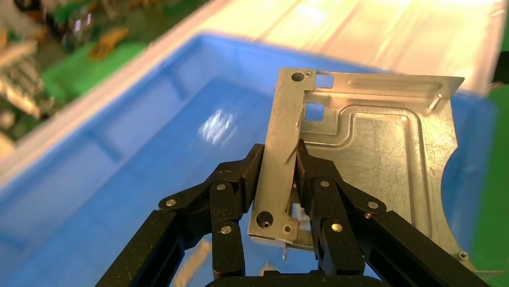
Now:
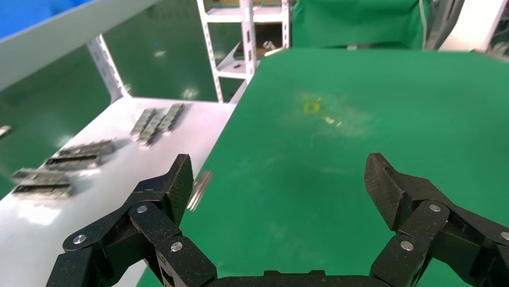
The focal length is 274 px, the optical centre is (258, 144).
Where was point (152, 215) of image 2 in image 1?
on the gripper
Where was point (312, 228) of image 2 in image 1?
out of view
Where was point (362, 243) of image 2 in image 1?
out of view
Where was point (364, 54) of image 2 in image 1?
out of view
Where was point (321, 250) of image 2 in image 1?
out of view
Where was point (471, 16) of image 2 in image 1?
out of view
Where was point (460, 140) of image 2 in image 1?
out of view
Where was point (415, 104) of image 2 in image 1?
out of view
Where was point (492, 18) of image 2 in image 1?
out of view
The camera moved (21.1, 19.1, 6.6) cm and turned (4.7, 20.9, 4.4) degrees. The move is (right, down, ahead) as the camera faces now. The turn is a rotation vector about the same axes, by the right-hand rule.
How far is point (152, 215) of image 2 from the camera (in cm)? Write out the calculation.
Match in image 1: it moves with the camera, so can't triangulate
Estimated depth ≈ 10.4 cm
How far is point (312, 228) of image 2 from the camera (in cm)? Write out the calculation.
Match in image 1: out of view, so can't triangulate
Estimated depth ≈ 37.2 cm
